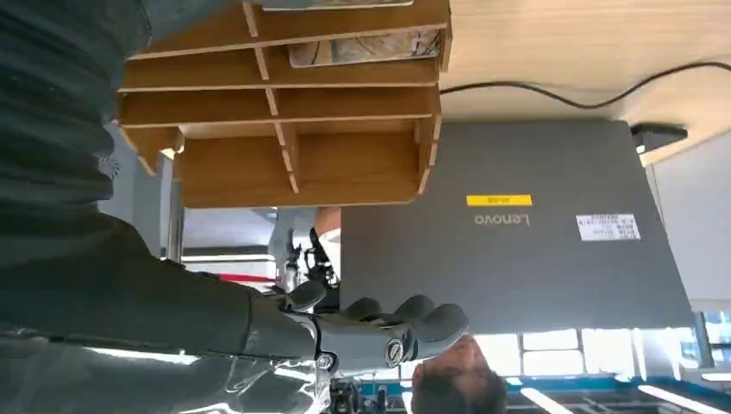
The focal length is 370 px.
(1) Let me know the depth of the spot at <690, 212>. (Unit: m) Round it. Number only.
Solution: 0.57
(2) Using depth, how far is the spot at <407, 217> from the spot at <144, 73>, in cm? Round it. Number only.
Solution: 28
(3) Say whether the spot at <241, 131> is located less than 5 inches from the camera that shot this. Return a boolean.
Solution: false
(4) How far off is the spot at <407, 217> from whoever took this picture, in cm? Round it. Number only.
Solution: 41
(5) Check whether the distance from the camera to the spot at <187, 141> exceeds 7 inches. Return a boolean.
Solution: true
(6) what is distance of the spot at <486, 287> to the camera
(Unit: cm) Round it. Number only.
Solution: 38
